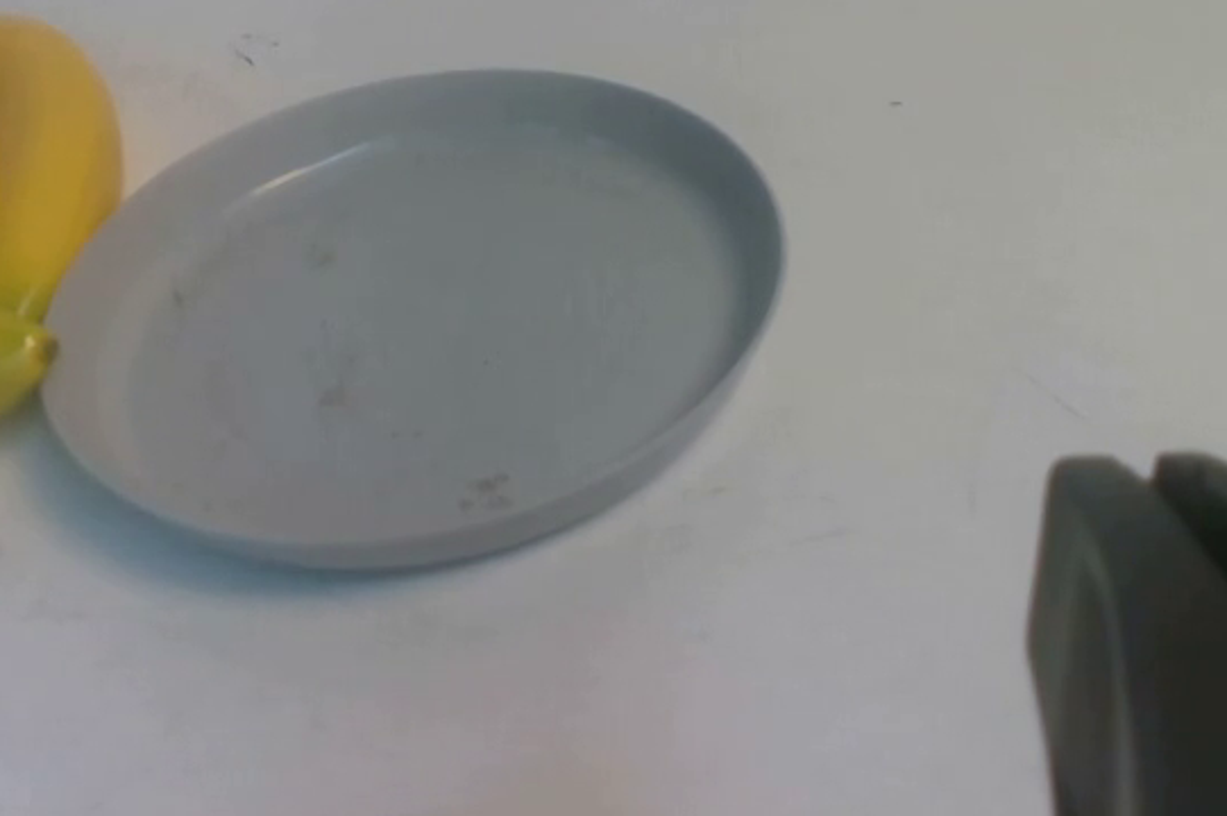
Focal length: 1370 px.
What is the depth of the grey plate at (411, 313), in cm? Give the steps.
Real size ≈ 18.7 cm
Opposite edges: (43, 397), (781, 249)
Apparent size = √((781 − 43)² + (397 − 249)²) = 753 px
Distance = focal length × real size / apparent size = 1370 × 18.7 / 753 = 34.0 cm
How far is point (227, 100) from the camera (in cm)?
46.6
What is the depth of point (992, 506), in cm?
29.8
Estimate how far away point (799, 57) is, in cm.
45.2
